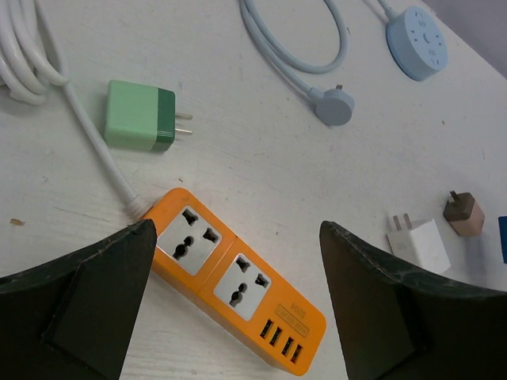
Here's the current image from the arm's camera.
Prompt: Tell me which is closer to the gripper: the orange power strip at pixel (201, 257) or the small white plug adapter at pixel (416, 241).
a. the small white plug adapter
b. the orange power strip
Response: b. the orange power strip

Prompt: how far left-right is the green plug relative to the hand
a. 0.07m to the right
b. 0.07m to the left
Response: b. 0.07m to the left

Prompt: Would moving the gripper 0.05m in its pointing direction leave it still before the green plug?
a. Yes
b. No
Response: a. Yes

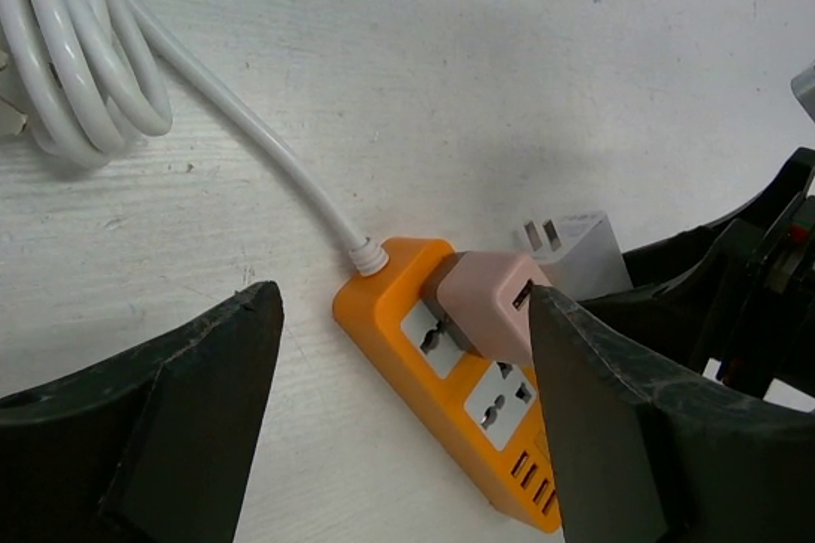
Prompt: Tell me which is closer to the gripper: the plug at pixel (480, 290) or the orange power strip.
a. the orange power strip
b. the plug
Response: b. the plug

